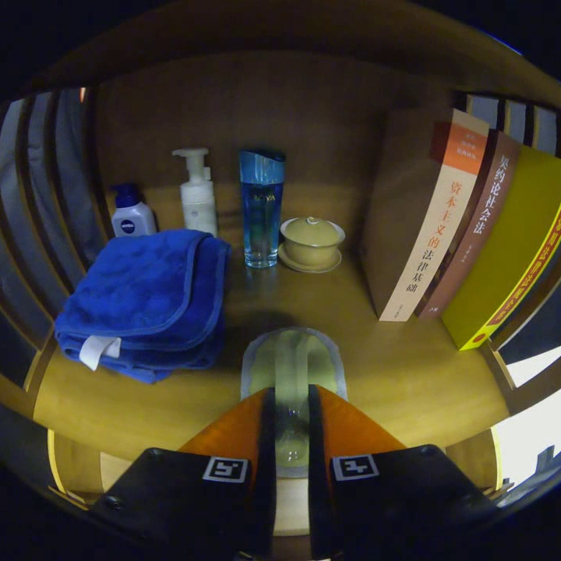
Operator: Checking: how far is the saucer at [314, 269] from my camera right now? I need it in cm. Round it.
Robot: The camera sees the saucer at [314, 269] at a depth of 34 cm.
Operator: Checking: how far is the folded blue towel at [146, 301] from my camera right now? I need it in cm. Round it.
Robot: The camera sees the folded blue towel at [146, 301] at a depth of 20 cm.
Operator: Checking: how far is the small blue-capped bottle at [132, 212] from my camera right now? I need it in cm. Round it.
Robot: The camera sees the small blue-capped bottle at [132, 212] at a depth of 29 cm.
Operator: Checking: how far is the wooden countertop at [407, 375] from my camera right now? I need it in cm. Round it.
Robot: The camera sees the wooden countertop at [407, 375] at a depth of 23 cm.
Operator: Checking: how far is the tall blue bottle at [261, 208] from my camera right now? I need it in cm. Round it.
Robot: The camera sees the tall blue bottle at [261, 208] at a depth of 29 cm.
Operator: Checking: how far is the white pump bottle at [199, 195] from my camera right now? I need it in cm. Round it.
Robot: The camera sees the white pump bottle at [199, 195] at a depth of 29 cm.
